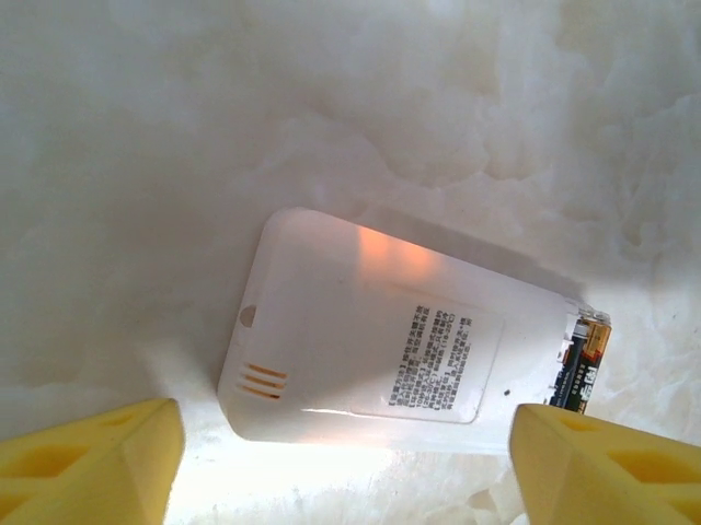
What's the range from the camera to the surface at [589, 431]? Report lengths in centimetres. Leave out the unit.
7.6
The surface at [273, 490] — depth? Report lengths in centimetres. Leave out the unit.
11.4
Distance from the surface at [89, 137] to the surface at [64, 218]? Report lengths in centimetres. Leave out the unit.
1.7
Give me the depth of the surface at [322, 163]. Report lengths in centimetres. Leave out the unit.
10.8
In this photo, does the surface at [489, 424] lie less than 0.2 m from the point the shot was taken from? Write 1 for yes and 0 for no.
1
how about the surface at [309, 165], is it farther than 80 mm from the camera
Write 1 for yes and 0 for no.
1
